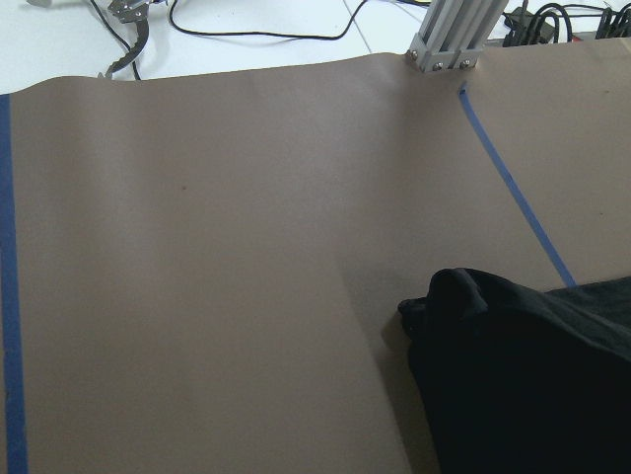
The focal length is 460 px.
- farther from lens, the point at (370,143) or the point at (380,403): The point at (370,143)
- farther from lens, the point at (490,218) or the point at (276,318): The point at (490,218)
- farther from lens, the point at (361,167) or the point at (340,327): The point at (361,167)
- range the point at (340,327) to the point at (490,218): 16.7 cm
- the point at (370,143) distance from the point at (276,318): 18.1 cm
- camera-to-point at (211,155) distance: 37.0 cm
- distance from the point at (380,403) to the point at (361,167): 19.1 cm
